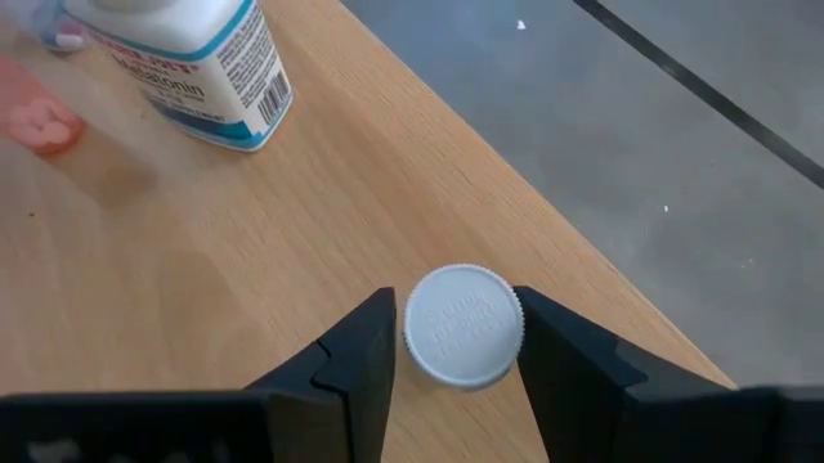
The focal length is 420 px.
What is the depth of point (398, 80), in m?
0.190
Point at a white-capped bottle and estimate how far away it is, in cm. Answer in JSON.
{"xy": [465, 326], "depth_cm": 8.5}
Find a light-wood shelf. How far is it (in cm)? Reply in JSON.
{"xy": [258, 283], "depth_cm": 15.3}
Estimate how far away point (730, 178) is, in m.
1.324
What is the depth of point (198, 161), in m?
0.170
